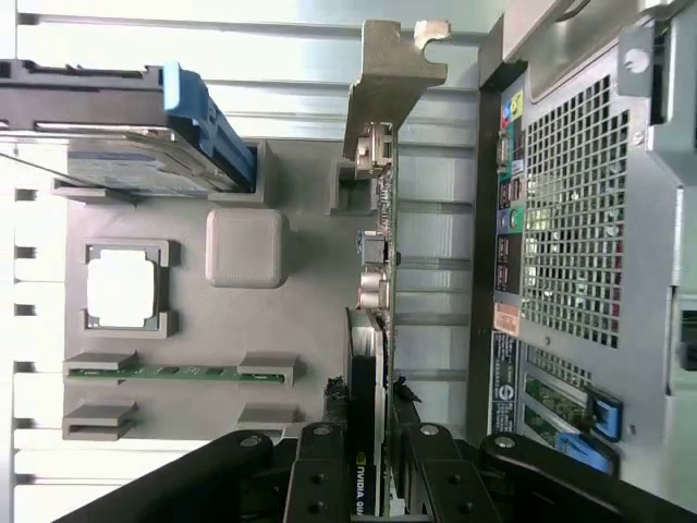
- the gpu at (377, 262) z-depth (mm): 149
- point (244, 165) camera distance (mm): 240
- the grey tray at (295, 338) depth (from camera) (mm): 301
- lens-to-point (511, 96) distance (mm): 271
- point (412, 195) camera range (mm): 304
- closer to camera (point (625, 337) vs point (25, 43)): point (625, 337)
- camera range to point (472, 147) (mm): 304
